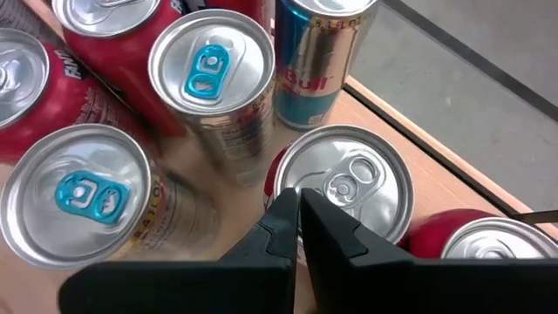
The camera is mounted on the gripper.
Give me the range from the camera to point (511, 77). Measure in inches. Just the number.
52.9

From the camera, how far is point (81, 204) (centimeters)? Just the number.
9.9

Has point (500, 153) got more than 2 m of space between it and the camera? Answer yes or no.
no

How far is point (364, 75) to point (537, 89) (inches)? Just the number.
32.2

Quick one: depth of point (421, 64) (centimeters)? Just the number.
135.8

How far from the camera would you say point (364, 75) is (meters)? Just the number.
1.331

